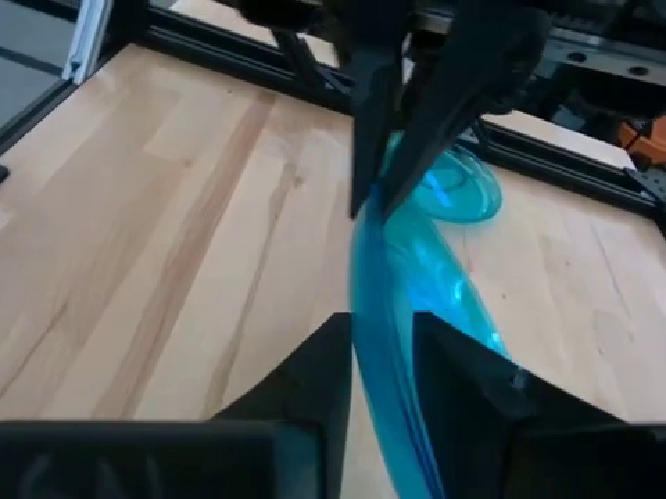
Pixel [415, 171] — depth? A rough figure will do. Say it as you would aloud. -> Six inches.
Please tell me the depth of pixel [591, 294] as seen from the camera. A rough figure will do. Say it as you would aloud. -> Eighteen inches.
Compare the depth of pixel [580, 226] and pixel [70, 377]. Which is farther? -> Pixel [580, 226].
Give me the depth of pixel [31, 179]. A rough figure will do. Say it as you would aloud. -> Fourteen inches.
Estimate how far from the lens pixel [308, 57] is. A rough figure will do. Say it as you would aloud. -> Twenty-one inches.
